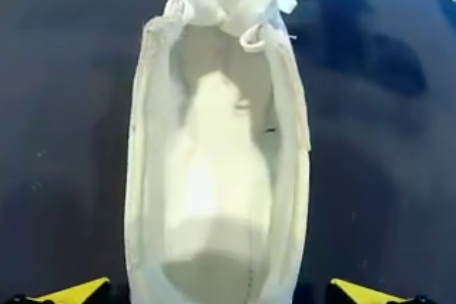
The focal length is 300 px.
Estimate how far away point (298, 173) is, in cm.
11.7
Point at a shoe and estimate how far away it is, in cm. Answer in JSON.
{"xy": [218, 149], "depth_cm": 20.2}
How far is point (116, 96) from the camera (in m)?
0.234
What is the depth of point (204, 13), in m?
0.149
